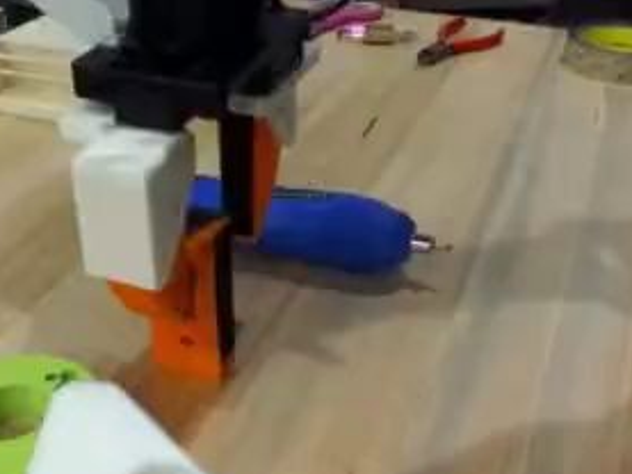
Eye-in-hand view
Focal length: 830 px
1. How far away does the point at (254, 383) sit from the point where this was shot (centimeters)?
42.2 centimeters
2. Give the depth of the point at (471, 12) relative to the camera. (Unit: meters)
1.179 meters
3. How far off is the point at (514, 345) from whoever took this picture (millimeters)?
457 millimeters
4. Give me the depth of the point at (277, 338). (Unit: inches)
17.9 inches
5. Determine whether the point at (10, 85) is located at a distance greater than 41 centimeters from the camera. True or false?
true
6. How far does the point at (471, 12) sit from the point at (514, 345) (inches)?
32.2 inches
